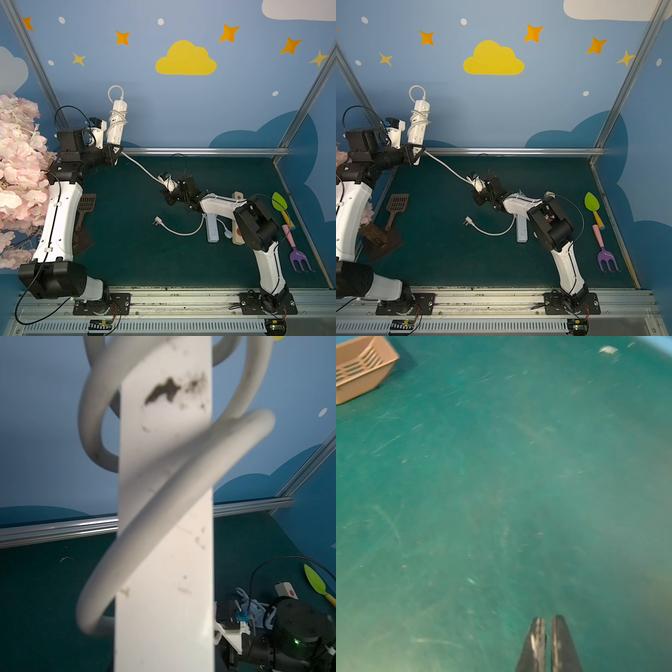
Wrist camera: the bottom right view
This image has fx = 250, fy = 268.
<question>For this photo, is pixel 625,545 or the bare green mat at pixel 572,474 closer to the camera?</question>
<answer>Should be pixel 625,545.</answer>
<question>For this photo, is pixel 390,520 or pixel 416,401 closer to the camera?</question>
<answer>Should be pixel 390,520.</answer>
<question>For this photo, is pixel 516,433 or pixel 394,611 closer to the camera?</question>
<answer>Should be pixel 394,611.</answer>
